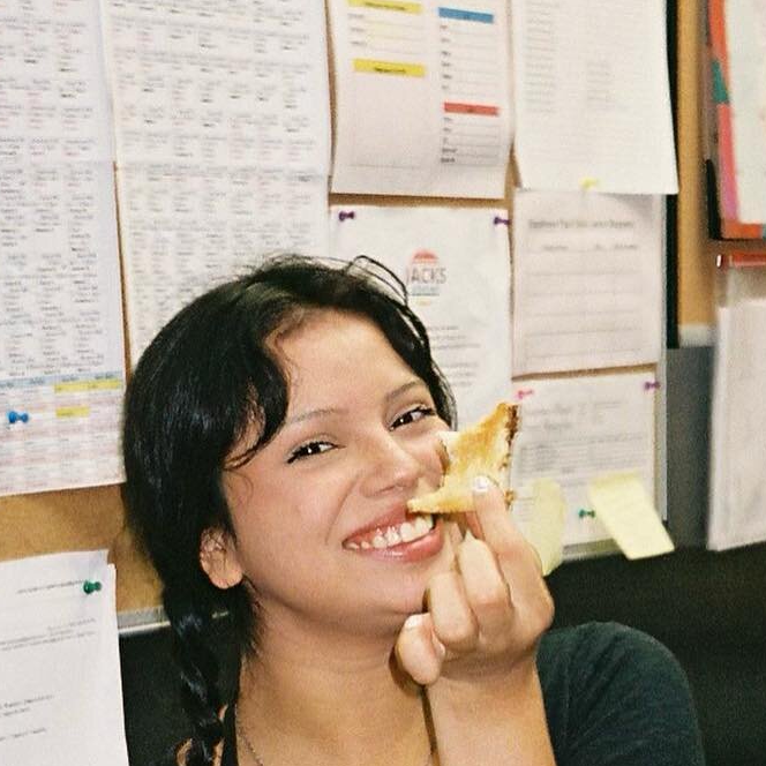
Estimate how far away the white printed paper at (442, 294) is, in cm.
206.1
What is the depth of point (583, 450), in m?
2.230
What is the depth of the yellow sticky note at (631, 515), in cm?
227.7
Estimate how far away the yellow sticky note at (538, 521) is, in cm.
211.3
